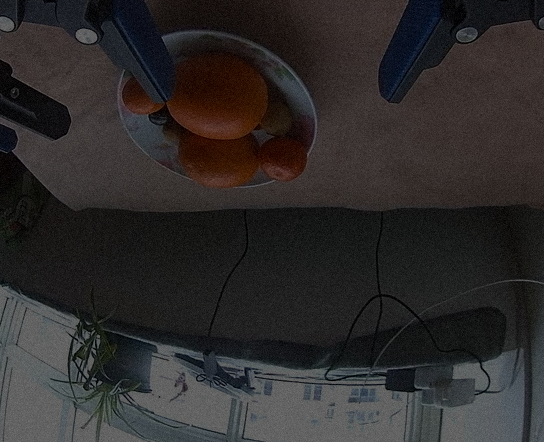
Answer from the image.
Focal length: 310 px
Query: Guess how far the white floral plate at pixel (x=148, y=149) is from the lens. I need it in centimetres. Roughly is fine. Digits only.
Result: 29
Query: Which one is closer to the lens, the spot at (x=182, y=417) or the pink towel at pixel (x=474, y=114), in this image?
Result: pink towel at pixel (x=474, y=114)
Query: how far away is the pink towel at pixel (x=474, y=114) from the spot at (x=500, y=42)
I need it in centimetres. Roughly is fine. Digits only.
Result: 8
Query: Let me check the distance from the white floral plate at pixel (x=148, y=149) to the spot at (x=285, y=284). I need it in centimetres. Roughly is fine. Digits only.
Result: 31
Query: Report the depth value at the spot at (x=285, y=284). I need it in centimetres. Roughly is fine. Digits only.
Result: 50
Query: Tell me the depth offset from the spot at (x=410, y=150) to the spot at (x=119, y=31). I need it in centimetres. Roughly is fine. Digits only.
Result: -22
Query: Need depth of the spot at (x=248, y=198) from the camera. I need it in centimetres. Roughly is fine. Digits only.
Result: 40
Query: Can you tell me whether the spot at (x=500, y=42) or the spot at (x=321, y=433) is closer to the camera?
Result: spot at (x=500, y=42)
